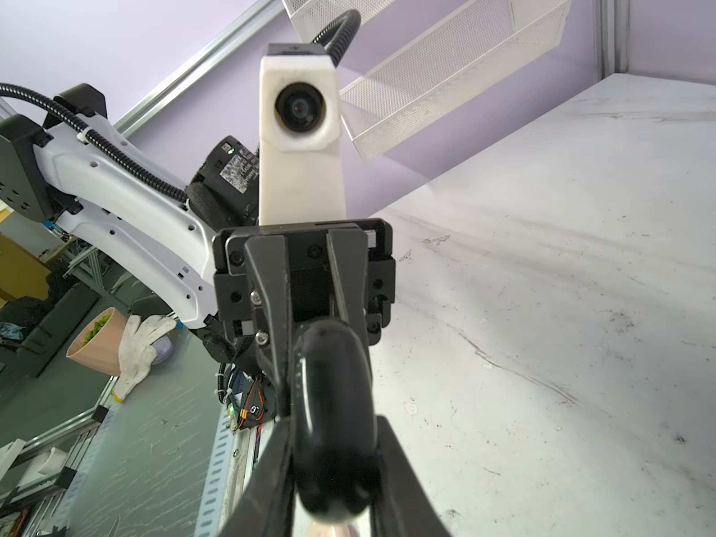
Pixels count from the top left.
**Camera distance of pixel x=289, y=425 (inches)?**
Pixel x=289, y=425 sits about 3.4 in away.

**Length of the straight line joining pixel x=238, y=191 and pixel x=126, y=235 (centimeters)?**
Best guess: 20.2 cm.

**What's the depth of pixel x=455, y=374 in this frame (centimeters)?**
Pixel x=455, y=374 sits about 35.6 cm away.

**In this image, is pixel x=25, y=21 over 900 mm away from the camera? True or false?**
false

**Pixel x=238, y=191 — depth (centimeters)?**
I'd estimate 21.6 cm.

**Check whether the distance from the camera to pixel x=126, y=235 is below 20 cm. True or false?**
false

